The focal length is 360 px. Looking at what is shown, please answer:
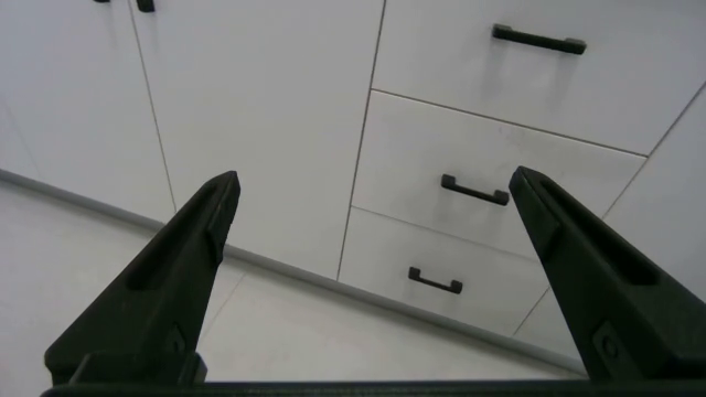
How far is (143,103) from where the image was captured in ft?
2.064

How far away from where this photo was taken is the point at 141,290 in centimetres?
8.1

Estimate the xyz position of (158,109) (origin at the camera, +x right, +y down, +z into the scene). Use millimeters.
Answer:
(-342, -167, 627)

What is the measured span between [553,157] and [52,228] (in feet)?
3.568

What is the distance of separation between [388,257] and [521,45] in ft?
1.319

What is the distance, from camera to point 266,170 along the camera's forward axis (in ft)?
2.087

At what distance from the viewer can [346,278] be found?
0.737 meters

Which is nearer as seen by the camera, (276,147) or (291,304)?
(276,147)

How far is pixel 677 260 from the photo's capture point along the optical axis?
531mm

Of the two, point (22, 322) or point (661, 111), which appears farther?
point (22, 322)

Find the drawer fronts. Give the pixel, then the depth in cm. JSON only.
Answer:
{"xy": [495, 165], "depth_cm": 51.9}

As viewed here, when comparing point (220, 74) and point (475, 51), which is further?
point (220, 74)

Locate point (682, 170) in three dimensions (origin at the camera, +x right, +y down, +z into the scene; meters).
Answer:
(0.415, -0.045, 0.459)

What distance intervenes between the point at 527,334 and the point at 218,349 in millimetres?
609

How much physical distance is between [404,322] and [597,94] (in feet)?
1.903

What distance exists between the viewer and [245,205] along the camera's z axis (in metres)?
0.706

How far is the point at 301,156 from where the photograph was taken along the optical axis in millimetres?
599

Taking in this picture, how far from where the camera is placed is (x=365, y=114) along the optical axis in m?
0.528
